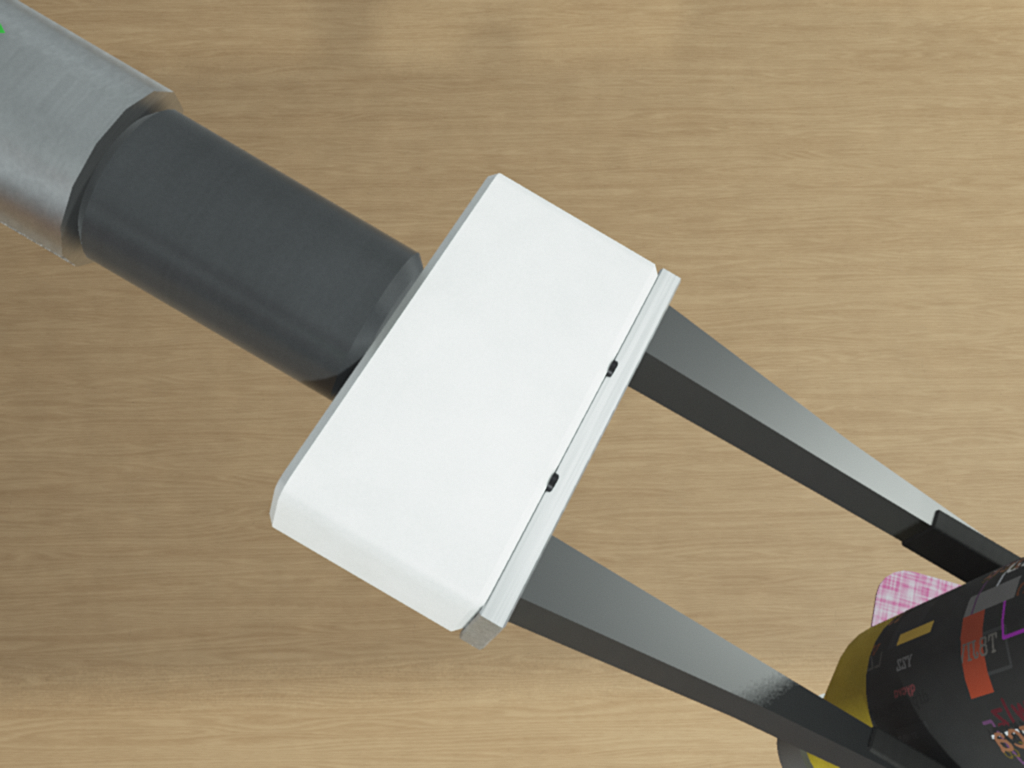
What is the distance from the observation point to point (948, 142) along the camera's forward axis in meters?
1.724

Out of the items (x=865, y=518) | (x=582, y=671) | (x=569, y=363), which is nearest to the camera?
(x=569, y=363)

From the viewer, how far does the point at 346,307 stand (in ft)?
0.772

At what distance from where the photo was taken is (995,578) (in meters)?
0.237

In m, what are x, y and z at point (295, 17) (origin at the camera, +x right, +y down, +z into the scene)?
(-0.363, -0.614, 1.823)

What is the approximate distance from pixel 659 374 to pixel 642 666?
7.1 centimetres

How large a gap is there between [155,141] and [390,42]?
1.650m

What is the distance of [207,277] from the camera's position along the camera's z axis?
237 millimetres

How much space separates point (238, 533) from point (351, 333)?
1263 mm

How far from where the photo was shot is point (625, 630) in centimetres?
23.0

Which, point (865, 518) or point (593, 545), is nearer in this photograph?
point (865, 518)

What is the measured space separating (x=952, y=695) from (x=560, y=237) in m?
0.136

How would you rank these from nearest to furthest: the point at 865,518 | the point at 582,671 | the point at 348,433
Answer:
the point at 348,433 < the point at 865,518 < the point at 582,671

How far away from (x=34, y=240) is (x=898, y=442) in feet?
4.635

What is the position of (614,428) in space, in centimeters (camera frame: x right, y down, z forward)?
(14.2, 6.2, 150.8)

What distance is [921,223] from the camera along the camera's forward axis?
1.658m

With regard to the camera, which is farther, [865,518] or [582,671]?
[582,671]

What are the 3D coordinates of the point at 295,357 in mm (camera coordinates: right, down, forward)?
(-48, -6, 242)

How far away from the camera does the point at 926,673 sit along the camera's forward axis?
244mm

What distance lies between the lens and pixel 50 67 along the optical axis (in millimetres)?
236

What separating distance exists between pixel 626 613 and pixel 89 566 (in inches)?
52.39

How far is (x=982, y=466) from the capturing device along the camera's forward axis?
4.884ft
